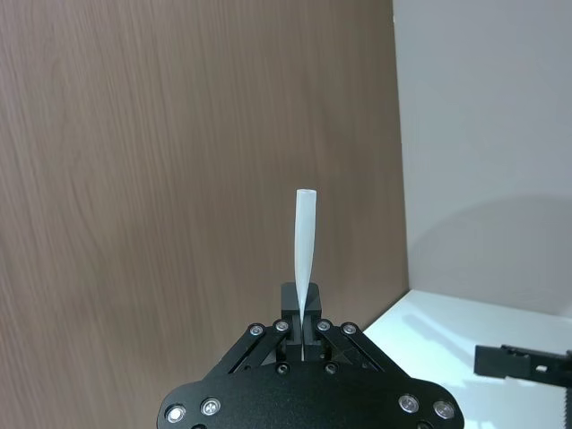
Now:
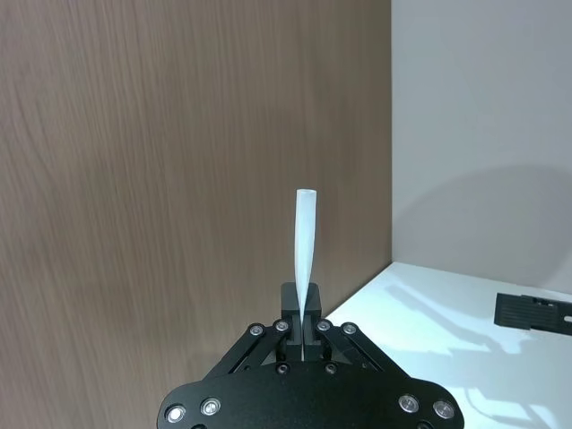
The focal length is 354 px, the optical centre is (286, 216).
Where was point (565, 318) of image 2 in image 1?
[537, 367]
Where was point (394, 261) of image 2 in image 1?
[411, 289]
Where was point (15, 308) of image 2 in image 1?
[68, 355]
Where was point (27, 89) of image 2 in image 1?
[78, 173]
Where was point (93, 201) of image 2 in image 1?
[130, 260]
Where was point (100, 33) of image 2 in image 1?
[135, 119]
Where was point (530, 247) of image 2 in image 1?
[545, 275]
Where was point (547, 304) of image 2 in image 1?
[523, 355]
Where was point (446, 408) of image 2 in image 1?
on the gripper
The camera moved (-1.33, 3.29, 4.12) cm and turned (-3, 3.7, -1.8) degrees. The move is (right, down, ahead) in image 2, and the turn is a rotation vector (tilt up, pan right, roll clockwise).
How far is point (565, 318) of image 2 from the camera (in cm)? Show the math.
Same point in image 1: (537, 367)
Lens distortion: small
With the camera's turn undone = (537, 367) rotated by (3, -3.7, 1.8) degrees = (495, 347)
Shift in x = 495 - 565 = -70 px
Pixels from centre = 495 - 286 = 209 px
Depth = (focal length * move right - pixels from centre * move ahead) / shift = (354 * (-1.33) - 209 * 4.12) / (-70) = (-470.82 - 861.08) / (-70) = -1331.9 / (-70) = 19.0 cm
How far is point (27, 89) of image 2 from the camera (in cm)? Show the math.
Same point in image 1: (78, 173)
Lens distortion: small
With the camera's turn undone = (78, 173) rotated by (3, -3.7, 1.8) degrees = (46, 145)
Shift in y = 145 - 89 = 56 px
Pixels from centre = 145 - 216 = -71 px
Depth = (focal length * move down - pixels from centre * move ahead) / shift = (354 * 3.29 - (-71) * 4.12) / 56 = (1164.66 - (-292.52)) / 56 = 1457.18 / 56 = 26.0 cm
